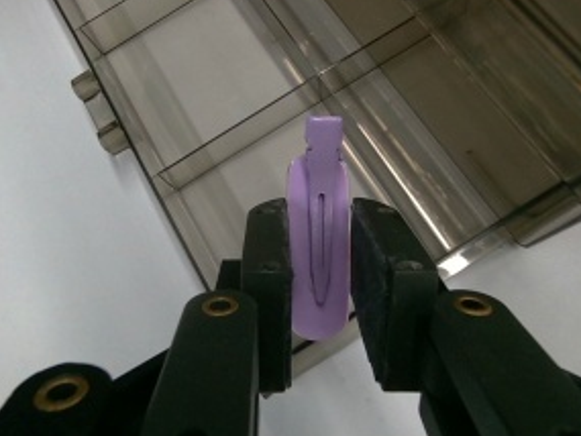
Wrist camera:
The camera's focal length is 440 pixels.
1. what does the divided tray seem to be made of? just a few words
see-through tinted plastic
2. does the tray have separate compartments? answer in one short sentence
yes, it's split up by dividers.
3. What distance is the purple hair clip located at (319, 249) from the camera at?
I'd say 0.095 m.
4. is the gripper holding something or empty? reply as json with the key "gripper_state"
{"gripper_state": "holding something"}
